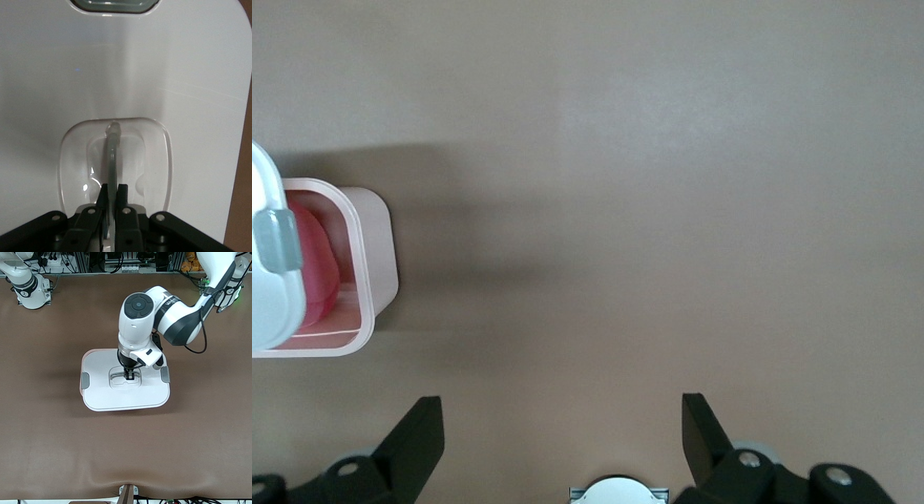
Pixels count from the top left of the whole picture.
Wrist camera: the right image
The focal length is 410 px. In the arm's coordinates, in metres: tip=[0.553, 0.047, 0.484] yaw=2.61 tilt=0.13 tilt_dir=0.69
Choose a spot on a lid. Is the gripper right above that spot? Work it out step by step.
Lid: pixel (270, 283)
Where the gripper would land: (593, 219)
Gap right in the image ≈ -0.332 m
Gap up in the image ≈ -0.029 m
Image right, in the arm's axes = (cos(yaw), sin(yaw)) = (cos(2.61), sin(2.61)) = (-0.862, 0.507)
Image up, in the arm's axes = (-sin(yaw), cos(yaw)) = (-0.507, -0.862)
Move = gap right × image right + gap up × image up = -0.332 × (-0.862, 0.507) + (-0.029) × (-0.507, -0.862) = (0.301, -0.143) m
Target = tip + move = (0.553, 0.047) + (0.301, -0.143) = (0.854, -0.096) m
Length of the move = √(0.301² + (-0.143)²) = 0.333 m
Lined up (within 0.02 m)? 0.333 ≥ 0.02, so no
